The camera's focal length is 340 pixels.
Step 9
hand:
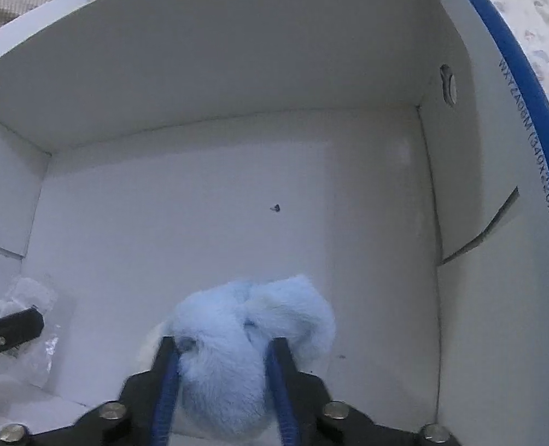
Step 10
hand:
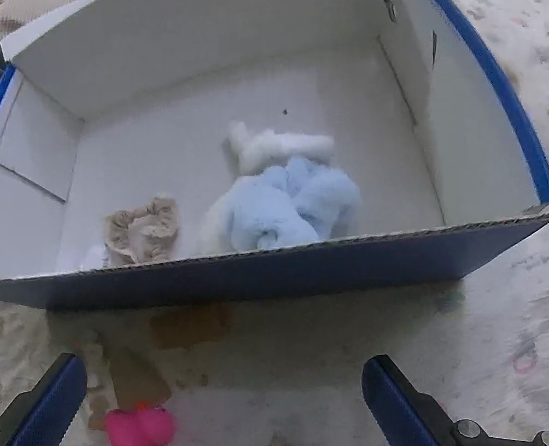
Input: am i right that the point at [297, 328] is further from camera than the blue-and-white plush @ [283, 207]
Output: yes
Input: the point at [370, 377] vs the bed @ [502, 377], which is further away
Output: the bed @ [502, 377]
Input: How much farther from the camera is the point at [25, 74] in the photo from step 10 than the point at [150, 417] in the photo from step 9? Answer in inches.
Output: 6.9 in
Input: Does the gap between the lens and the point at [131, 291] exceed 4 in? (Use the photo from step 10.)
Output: yes
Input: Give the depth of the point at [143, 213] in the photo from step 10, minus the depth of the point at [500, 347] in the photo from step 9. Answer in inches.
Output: 5.6 in
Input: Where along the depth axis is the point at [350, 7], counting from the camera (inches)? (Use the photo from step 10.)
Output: 9.3 in
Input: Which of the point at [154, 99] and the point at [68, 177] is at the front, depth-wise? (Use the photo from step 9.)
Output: the point at [154, 99]
